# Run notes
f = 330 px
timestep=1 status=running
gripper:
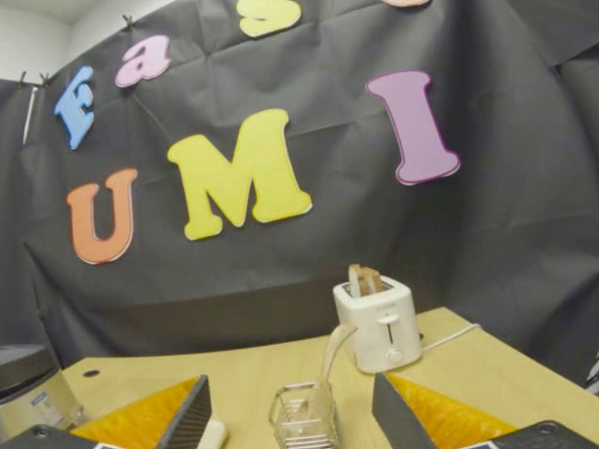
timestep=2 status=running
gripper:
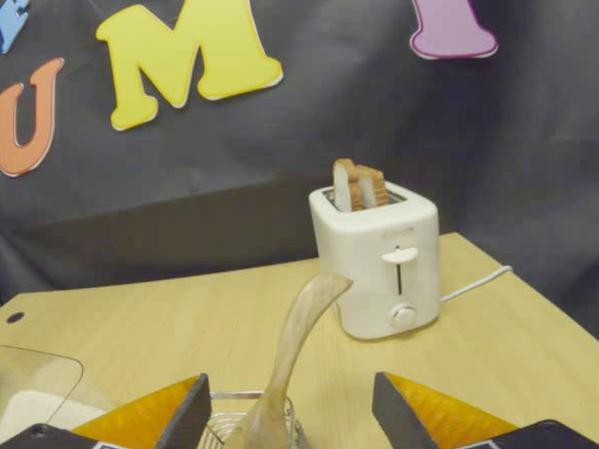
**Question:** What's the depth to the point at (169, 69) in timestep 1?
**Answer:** 89.3 cm.

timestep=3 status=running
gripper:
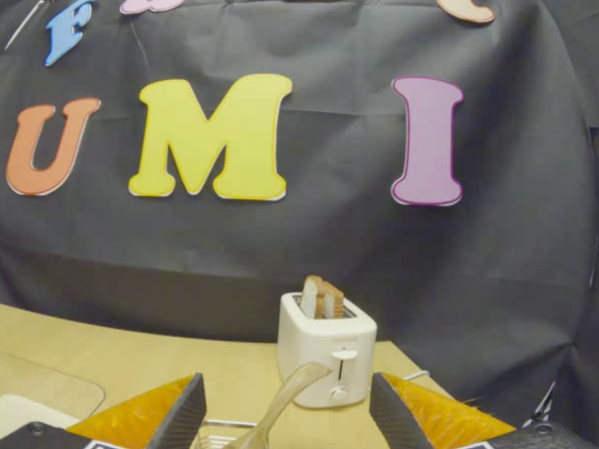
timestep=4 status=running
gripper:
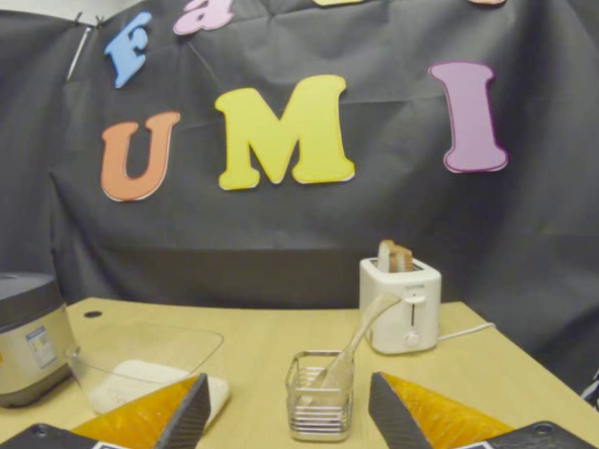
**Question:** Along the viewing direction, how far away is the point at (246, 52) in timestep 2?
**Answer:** 49.6 cm.

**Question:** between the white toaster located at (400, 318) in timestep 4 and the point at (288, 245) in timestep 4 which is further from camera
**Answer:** The point at (288, 245) in timestep 4.

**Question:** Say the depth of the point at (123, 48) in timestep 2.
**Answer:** 51.2 cm.

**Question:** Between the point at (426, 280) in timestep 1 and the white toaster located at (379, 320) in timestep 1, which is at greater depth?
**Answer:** The point at (426, 280) in timestep 1.

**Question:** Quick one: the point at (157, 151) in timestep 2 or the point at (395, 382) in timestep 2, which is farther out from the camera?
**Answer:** The point at (157, 151) in timestep 2.

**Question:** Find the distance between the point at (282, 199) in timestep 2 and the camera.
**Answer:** 57.9 cm.

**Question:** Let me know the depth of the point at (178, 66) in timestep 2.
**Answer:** 51.7 cm.

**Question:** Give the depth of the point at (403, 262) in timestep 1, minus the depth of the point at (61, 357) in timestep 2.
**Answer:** 37.4 cm.

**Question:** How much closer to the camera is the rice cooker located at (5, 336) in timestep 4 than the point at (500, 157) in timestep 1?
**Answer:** 39.3 cm.

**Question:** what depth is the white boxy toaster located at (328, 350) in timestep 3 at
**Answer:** 41.8 cm.

